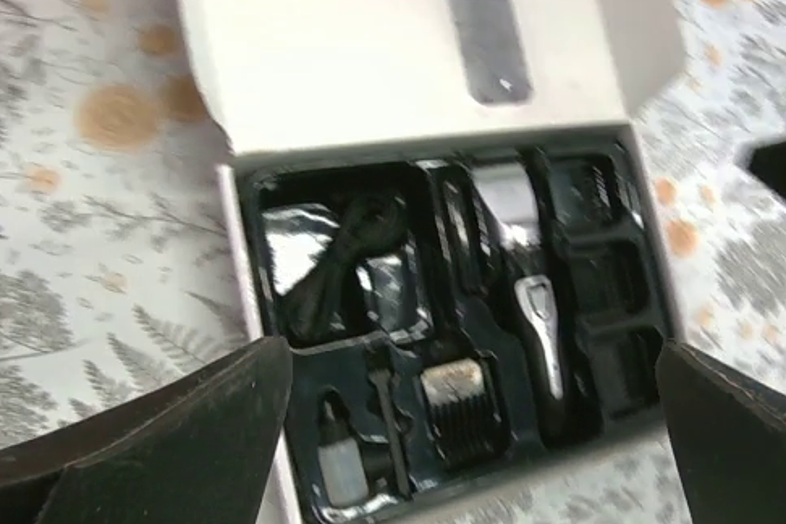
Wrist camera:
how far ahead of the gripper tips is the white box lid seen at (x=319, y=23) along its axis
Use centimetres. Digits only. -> 25.4
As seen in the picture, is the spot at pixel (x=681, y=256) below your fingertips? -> no
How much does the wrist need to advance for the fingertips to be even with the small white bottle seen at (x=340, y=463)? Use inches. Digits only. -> 2.2
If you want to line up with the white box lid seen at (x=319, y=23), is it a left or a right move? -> left
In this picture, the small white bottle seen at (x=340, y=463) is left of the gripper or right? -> left
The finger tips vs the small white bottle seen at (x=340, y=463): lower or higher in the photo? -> higher
